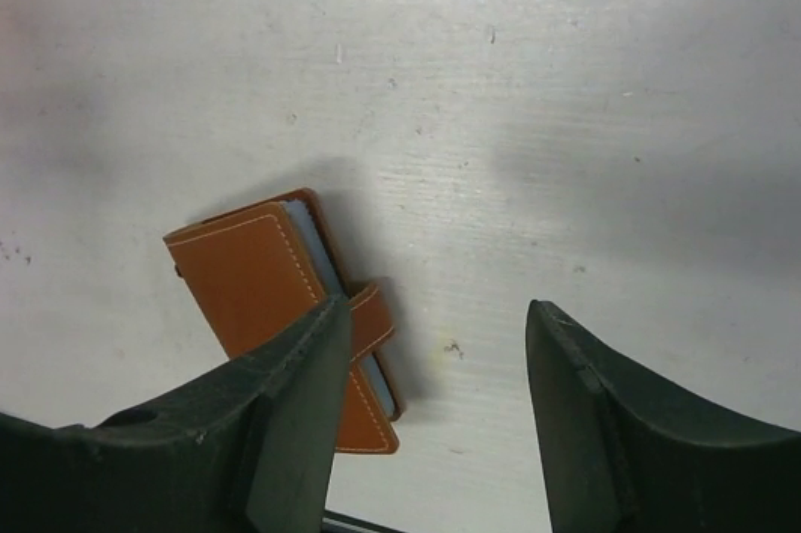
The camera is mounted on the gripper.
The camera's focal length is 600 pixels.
In this image, is the card holder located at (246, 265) less than 7 inches from the tips of the fingers? Reply YES or NO. Answer: YES
